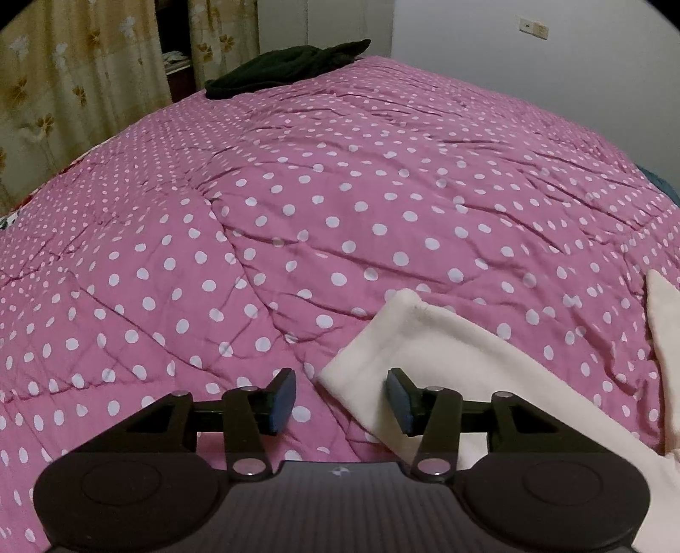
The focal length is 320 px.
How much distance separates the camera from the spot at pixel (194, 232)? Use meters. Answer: Around 0.217 m.
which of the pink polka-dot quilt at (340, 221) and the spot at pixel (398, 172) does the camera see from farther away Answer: The spot at pixel (398, 172).
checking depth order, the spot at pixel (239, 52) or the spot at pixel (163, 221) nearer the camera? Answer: The spot at pixel (163, 221) is closest.
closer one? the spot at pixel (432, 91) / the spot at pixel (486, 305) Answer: The spot at pixel (486, 305) is closest.
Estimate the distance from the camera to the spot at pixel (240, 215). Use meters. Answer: Estimated at 0.231 m.
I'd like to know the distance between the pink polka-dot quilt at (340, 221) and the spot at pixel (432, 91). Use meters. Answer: Just about 0.643 m.
